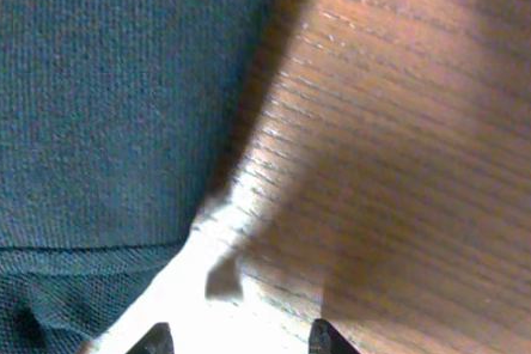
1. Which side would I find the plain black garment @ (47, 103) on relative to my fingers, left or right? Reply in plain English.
The plain black garment @ (47, 103) lies to the gripper's left.
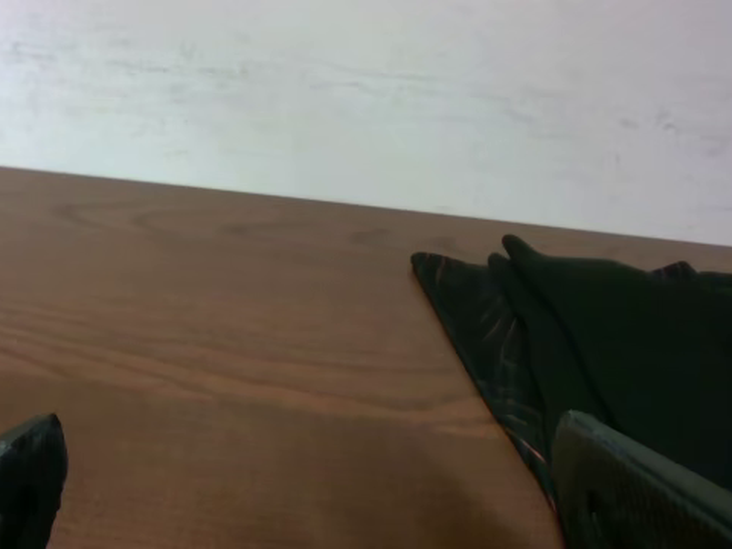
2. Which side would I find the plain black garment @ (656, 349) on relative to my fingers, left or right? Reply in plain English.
The plain black garment @ (656, 349) lies to the gripper's right.
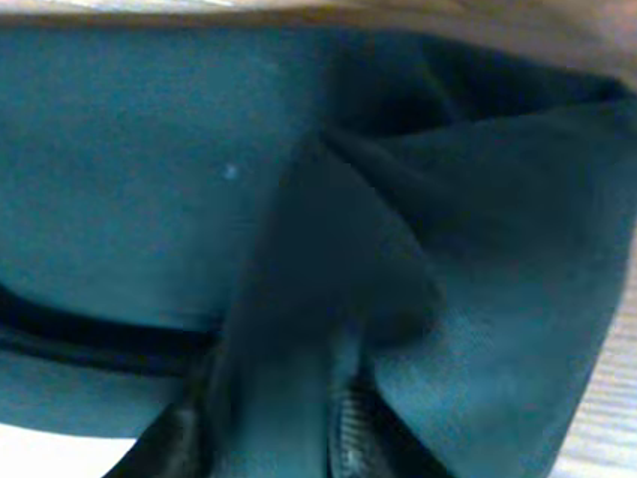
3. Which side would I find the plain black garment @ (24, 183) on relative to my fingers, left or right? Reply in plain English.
The plain black garment @ (24, 183) lies to the gripper's left.
